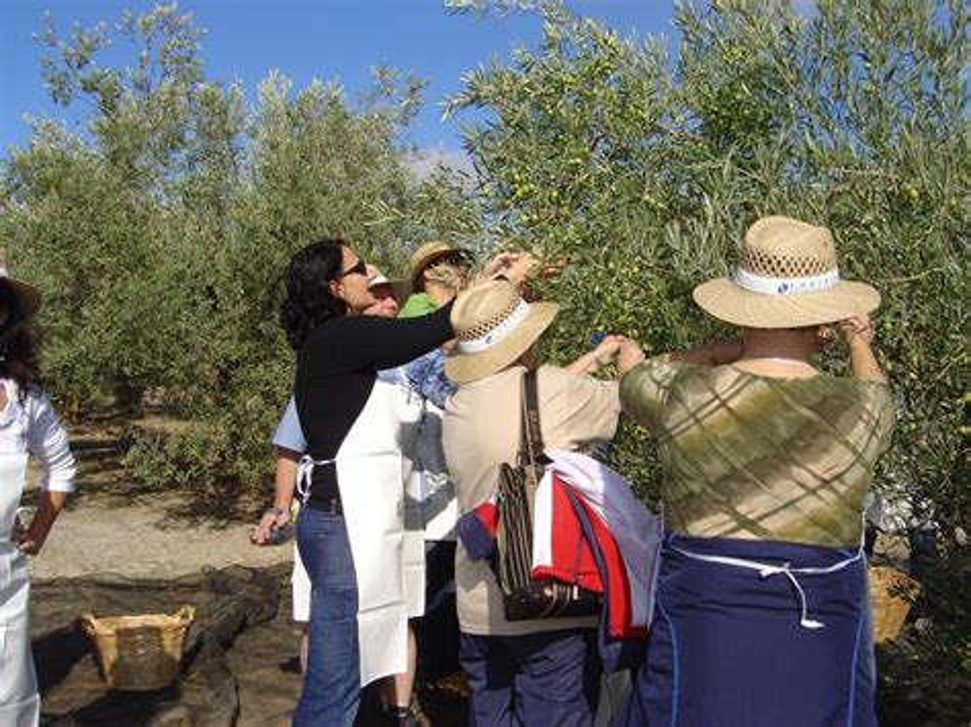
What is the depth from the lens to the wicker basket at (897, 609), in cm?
532.4
